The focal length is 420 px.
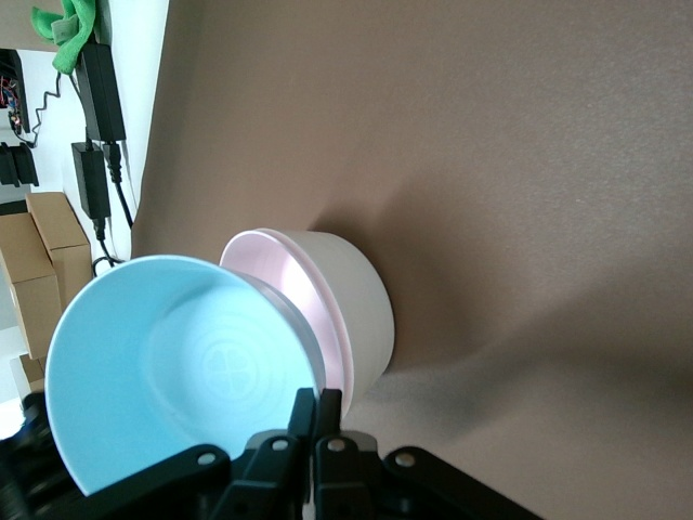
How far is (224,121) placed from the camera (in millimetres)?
326

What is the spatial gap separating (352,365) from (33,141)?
126.7 cm

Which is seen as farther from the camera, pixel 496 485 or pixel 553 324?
pixel 496 485

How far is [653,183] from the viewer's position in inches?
5.38

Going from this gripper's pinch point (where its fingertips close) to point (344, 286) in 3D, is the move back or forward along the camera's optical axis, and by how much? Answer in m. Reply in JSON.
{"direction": "forward", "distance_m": 0.044}

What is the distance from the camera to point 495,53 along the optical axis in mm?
164

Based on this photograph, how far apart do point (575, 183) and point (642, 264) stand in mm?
36

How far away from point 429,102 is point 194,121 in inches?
9.72

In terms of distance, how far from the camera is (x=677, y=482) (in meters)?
0.152

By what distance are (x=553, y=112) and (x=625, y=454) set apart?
13.5 centimetres

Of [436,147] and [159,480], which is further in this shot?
[436,147]

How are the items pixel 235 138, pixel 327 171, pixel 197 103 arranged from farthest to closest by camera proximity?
pixel 197 103 > pixel 235 138 > pixel 327 171

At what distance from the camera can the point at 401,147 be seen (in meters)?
0.208

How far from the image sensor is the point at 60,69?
0.484 metres

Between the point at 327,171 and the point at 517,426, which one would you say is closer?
the point at 517,426

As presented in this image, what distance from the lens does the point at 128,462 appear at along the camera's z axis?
0.593 feet

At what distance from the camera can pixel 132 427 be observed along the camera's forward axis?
18.9 cm

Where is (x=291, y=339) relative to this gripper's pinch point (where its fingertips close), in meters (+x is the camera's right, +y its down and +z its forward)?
(-0.016, -0.023, 0.032)

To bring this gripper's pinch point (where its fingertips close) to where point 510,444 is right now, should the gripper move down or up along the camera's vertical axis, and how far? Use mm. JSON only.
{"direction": "down", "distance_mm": 29}

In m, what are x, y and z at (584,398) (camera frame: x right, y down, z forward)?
(0.096, 0.056, 0.170)

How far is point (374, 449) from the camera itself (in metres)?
0.124

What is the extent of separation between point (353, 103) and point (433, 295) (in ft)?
0.362

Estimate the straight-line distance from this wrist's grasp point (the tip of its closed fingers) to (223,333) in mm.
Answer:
68

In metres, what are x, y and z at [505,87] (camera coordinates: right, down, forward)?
(0.062, -0.069, 0.165)

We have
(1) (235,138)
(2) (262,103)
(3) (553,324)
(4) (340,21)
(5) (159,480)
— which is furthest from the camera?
(1) (235,138)

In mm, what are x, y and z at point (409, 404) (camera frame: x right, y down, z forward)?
(36, 84, 246)

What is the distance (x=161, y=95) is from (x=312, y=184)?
0.768 ft
